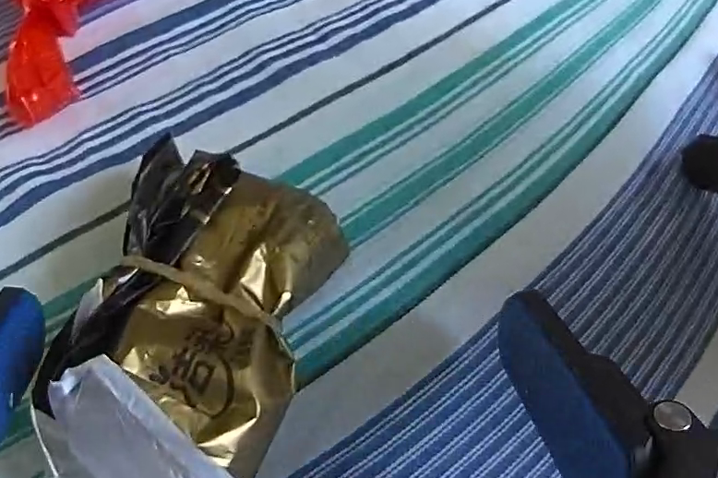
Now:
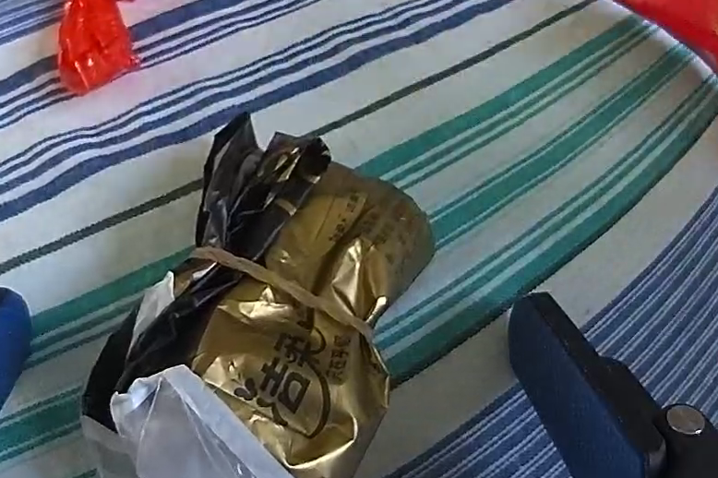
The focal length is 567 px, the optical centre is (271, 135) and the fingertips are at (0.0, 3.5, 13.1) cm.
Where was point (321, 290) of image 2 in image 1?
[231, 288]
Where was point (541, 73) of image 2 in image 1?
[459, 72]
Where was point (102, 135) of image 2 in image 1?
[50, 162]
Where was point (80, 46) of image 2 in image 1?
[25, 82]
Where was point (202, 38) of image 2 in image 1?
[137, 66]
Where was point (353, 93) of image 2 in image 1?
[276, 106]
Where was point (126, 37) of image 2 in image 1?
[67, 71]
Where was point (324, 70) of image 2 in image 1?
[250, 87]
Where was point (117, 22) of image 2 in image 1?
[58, 57]
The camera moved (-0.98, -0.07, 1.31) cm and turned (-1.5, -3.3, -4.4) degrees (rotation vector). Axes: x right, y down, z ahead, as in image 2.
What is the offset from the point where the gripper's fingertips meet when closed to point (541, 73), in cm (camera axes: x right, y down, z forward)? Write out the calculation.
In image 1: (459, 72)
Lens distortion: too large to triangulate
Depth by eye ≈ 15.4 cm
Right of the camera ≈ 8.0 cm
Down from the camera ≈ -1.8 cm
Offset = (right, down, depth) - fingertips = (8.0, -1.8, 15.4) - (0.0, 3.5, 13.1) = (8.0, -5.3, 2.3) cm
Between the fingers? no
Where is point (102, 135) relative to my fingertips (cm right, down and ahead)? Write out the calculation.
In image 1: (50, 162)
Lens distortion: too large to triangulate
Depth by eye ≈ 13.8 cm
Right of the camera = (x - centre x) · depth / focal length = (102 - 271) · 13.8 / 567 = -4.1 cm
Down from the camera = (y - centre y) · depth / focal length = (135 - 135) · 13.8 / 567 = 0.0 cm
Offset = (right, down, depth) - fingertips = (-4.1, 0.0, 13.8) - (0.0, 3.5, 13.1) = (-4.1, -3.5, 0.7) cm
Between the fingers? no
